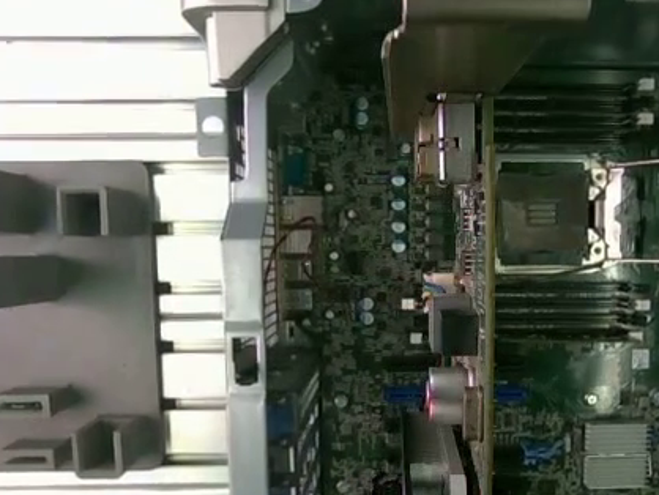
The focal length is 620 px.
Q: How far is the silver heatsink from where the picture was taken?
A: About 41.1 cm.
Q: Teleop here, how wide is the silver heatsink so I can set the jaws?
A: 4.4 cm wide.
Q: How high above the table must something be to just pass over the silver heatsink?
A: It reaches 2.2 cm.
